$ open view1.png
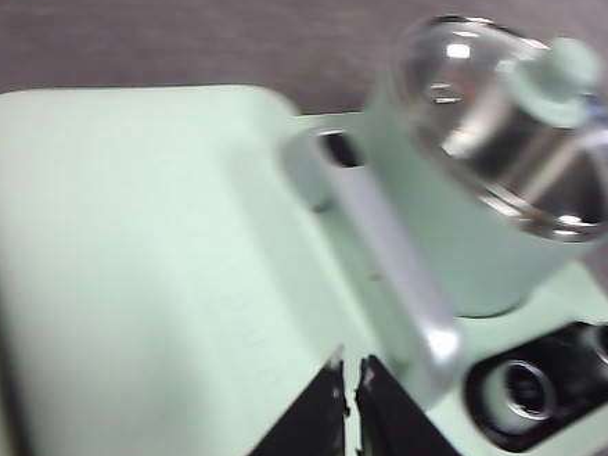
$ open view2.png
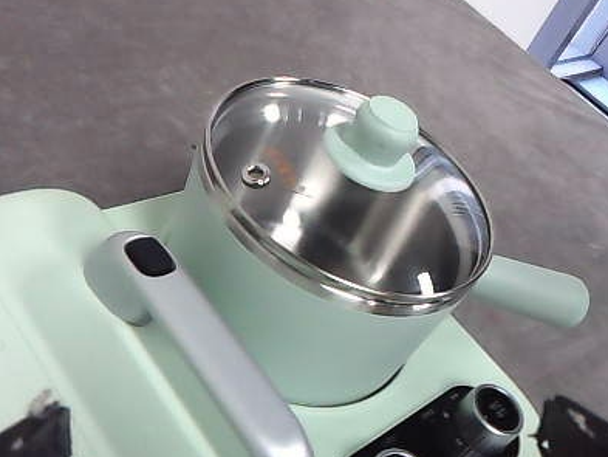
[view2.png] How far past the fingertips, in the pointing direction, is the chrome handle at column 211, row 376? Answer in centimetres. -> 13.0
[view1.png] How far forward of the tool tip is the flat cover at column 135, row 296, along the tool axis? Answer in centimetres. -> 12.1
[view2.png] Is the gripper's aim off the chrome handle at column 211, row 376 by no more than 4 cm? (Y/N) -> N.
